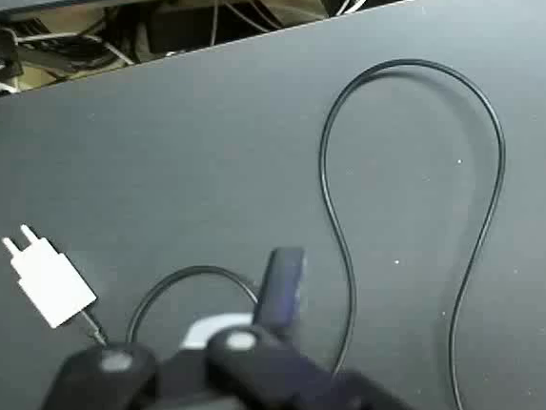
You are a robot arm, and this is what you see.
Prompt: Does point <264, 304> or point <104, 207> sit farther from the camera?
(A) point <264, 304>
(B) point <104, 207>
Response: (B) point <104, 207>

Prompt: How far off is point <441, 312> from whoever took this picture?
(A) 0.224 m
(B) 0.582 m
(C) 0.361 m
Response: (B) 0.582 m

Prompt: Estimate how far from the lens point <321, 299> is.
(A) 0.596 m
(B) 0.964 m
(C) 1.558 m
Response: (A) 0.596 m

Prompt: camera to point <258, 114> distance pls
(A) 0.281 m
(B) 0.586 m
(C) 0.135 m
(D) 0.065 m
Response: (B) 0.586 m

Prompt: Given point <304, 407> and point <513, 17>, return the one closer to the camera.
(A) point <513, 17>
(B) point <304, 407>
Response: (B) point <304, 407>

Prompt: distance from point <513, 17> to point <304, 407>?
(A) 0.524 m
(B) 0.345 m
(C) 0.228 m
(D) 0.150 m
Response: (A) 0.524 m

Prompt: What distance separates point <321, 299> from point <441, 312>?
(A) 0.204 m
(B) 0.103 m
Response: (B) 0.103 m

